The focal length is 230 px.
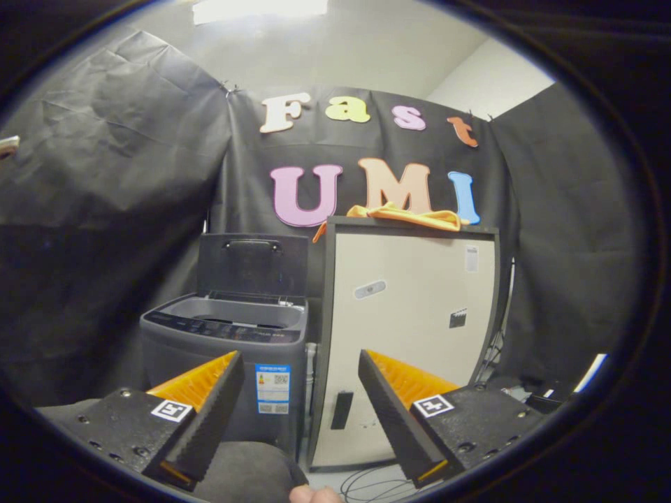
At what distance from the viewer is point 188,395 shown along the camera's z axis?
0.069m

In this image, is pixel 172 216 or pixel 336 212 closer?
pixel 172 216

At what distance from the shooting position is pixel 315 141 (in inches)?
34.93

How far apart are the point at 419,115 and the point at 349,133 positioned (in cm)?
43.8

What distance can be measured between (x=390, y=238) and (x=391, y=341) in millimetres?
209

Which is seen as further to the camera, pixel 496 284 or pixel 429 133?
pixel 429 133

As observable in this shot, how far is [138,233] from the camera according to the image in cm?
46.4

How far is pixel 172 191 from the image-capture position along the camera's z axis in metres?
0.571

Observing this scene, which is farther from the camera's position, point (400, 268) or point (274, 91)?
point (274, 91)

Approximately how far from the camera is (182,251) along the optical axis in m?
0.666

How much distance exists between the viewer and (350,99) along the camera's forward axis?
0.920m

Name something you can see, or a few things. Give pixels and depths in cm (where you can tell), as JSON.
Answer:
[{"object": "open-lidded grey top-loading washing machine", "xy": [226, 349]}, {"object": "tall beige cabinet", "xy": [412, 307], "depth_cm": 38.3}]

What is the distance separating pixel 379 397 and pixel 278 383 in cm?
35.2

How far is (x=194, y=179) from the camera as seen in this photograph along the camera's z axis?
668 millimetres

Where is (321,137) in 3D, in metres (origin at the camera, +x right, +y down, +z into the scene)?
(-0.043, -0.576, 0.891)

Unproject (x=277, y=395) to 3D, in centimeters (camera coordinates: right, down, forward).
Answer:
(-10.4, 32.2, 35.3)

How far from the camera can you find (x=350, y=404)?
0.358m

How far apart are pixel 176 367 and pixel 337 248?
0.419 meters
